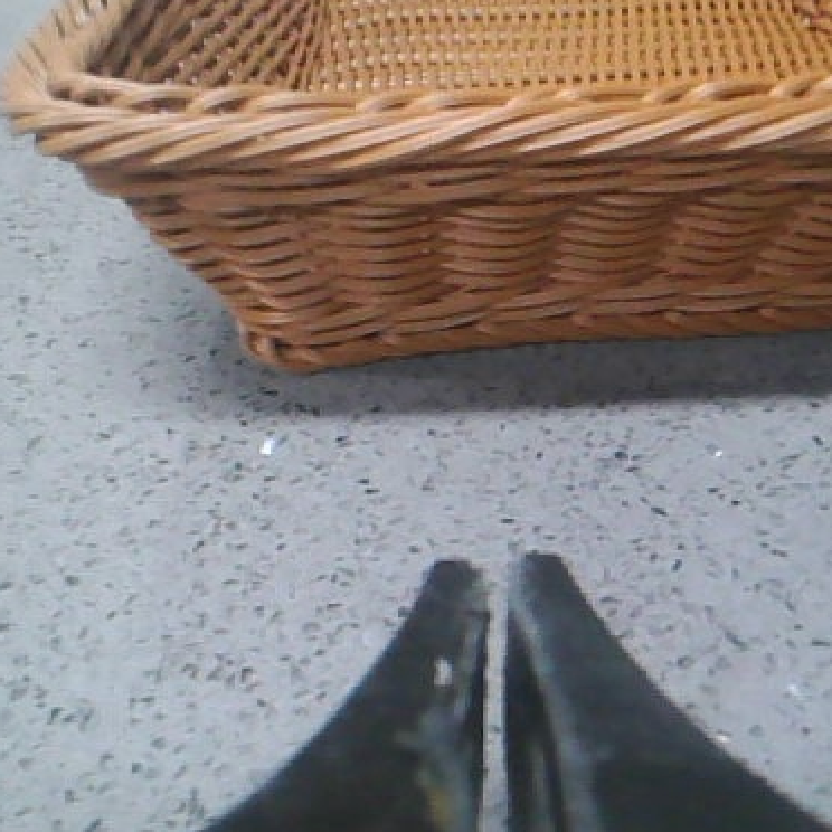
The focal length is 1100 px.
[request] gripper pushed 40 mm where it points... still short of the brown basket at (423, 117)?
Options: Yes | No
[reply] Yes
[request] Should the gripper go up or down in the onboard camera view so it's aimed squarely at the brown basket at (423, 117)?
Options: down | up
[reply] up
